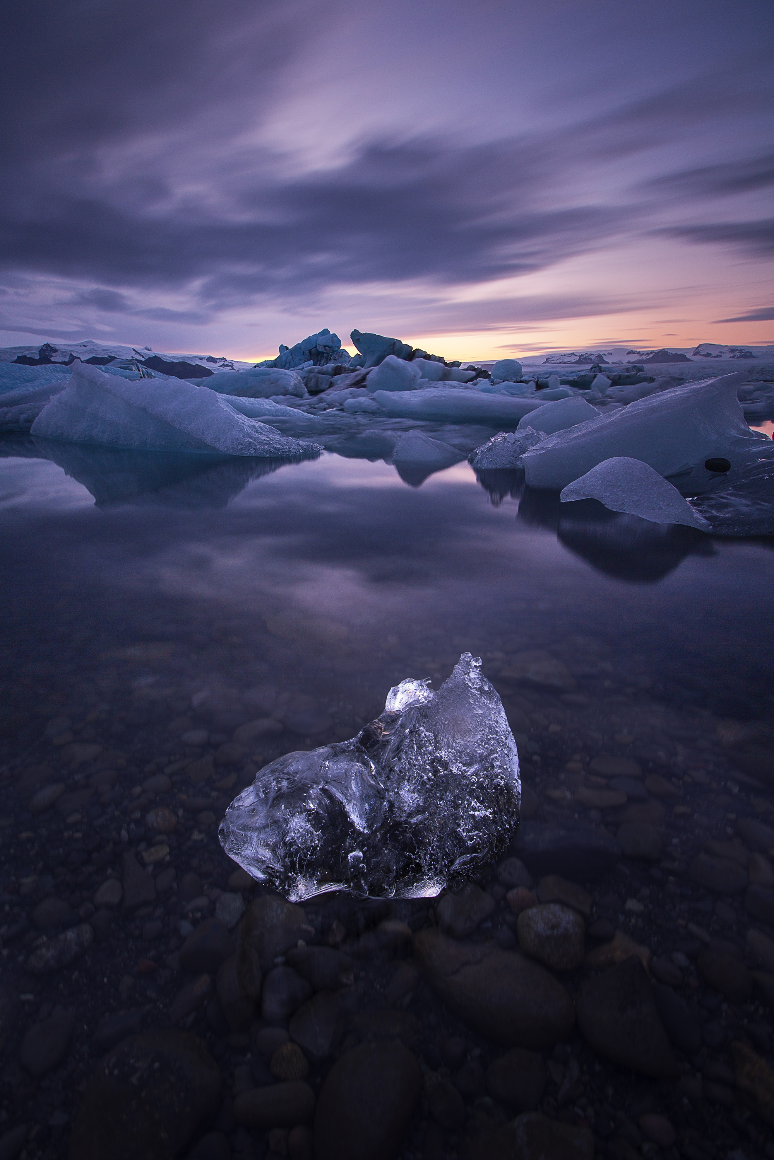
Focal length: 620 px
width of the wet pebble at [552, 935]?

About 3.3 inches

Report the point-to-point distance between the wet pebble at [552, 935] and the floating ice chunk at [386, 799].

About 9.6 inches

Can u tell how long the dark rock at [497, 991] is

About 7.1 inches

